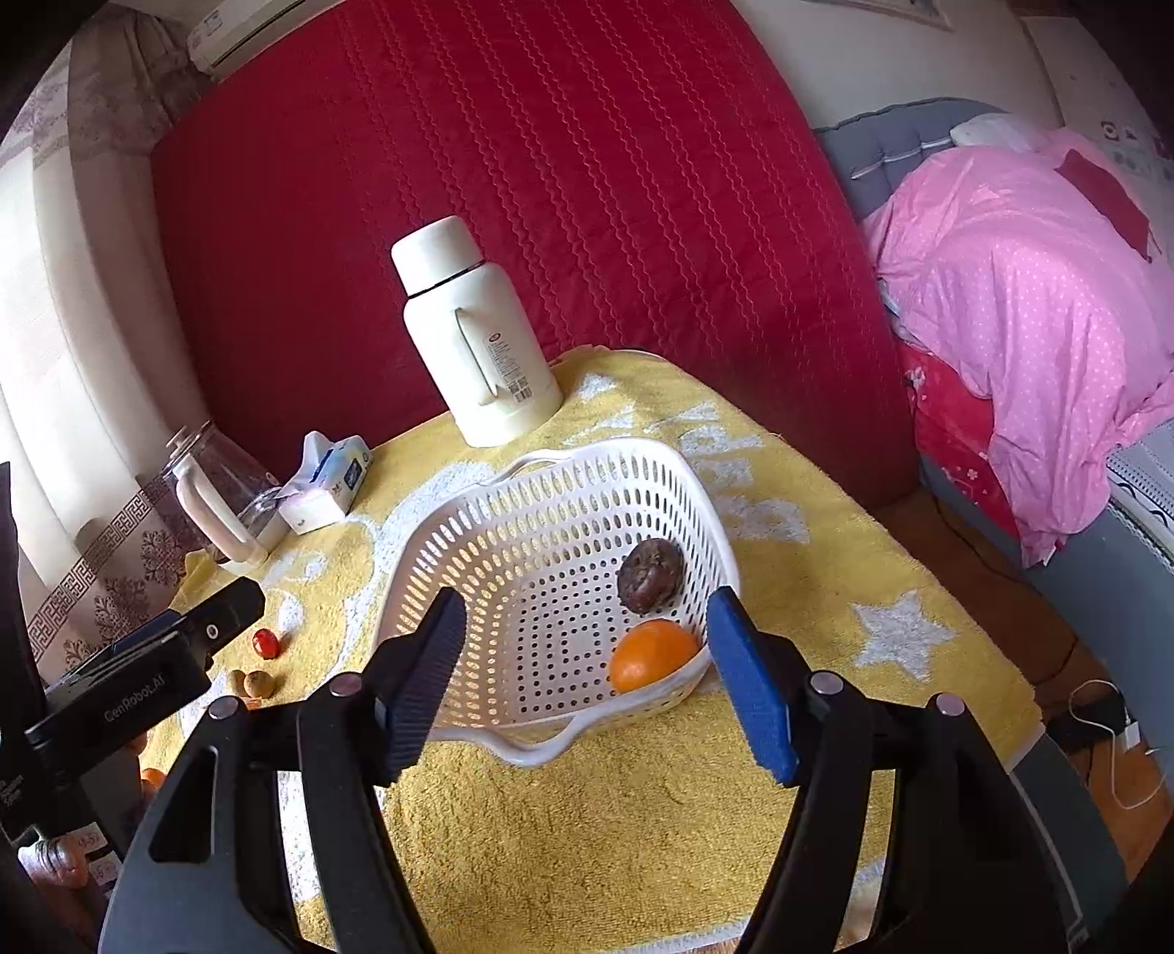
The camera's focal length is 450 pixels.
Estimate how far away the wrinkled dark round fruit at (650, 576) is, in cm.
23.3
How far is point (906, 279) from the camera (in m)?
0.877
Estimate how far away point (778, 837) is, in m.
0.122
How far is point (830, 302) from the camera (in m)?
0.897
